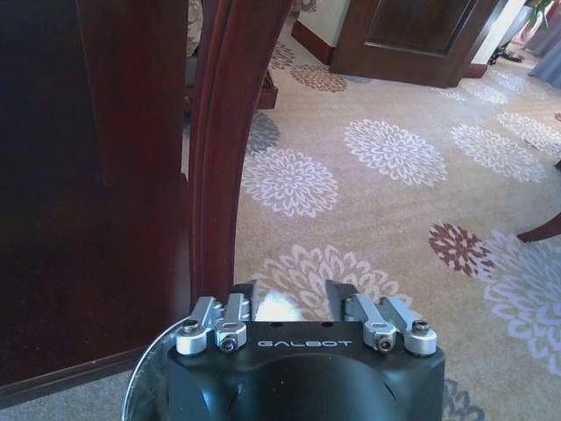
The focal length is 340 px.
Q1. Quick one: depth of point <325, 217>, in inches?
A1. 40.1 in

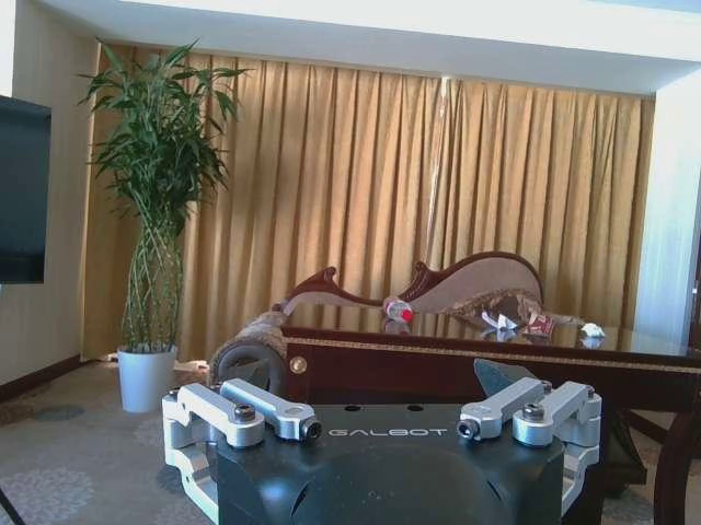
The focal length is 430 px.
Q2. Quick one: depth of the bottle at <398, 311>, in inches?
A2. 51.3 in

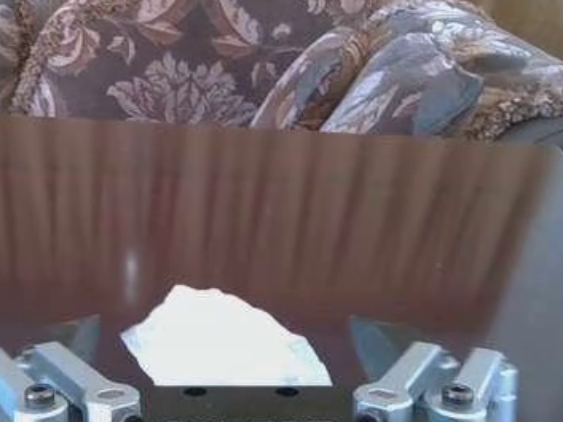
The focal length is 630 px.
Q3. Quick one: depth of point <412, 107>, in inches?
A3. 31.8 in

